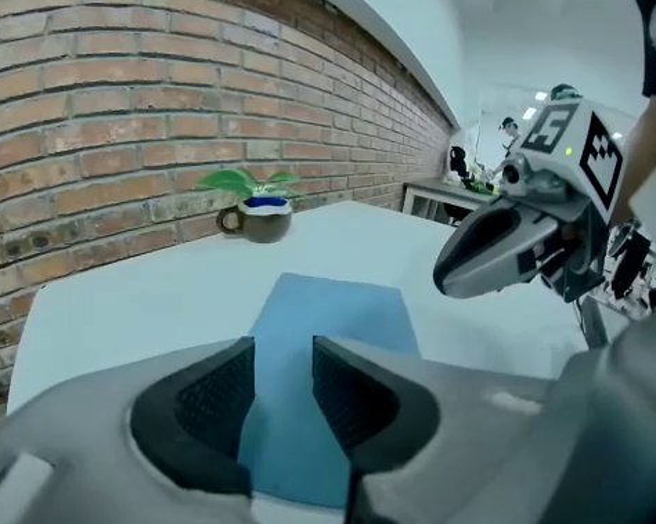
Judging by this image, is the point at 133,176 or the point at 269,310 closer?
the point at 269,310

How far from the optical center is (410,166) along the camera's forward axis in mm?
1411

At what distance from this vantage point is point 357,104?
72.1cm

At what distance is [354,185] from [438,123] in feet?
5.408

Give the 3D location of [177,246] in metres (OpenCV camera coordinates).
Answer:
(-0.257, -0.021, 0.304)

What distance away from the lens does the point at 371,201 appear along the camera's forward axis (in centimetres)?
108.6

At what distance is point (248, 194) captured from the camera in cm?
30.1

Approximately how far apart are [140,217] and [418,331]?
0.508 meters

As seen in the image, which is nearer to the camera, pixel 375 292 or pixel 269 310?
pixel 269 310

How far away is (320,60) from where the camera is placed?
0.499 metres

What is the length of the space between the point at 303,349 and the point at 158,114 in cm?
47.8

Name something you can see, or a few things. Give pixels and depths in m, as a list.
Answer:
- notebook [338, 314]: 0.214 m

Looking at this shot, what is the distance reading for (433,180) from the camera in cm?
174.9

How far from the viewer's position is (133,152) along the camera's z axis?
0.257m

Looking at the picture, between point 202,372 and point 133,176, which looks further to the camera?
point 133,176

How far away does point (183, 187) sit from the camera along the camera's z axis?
366mm

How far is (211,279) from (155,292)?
0.072 m

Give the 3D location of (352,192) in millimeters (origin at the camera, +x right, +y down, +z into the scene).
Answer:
(113, -304, 903)
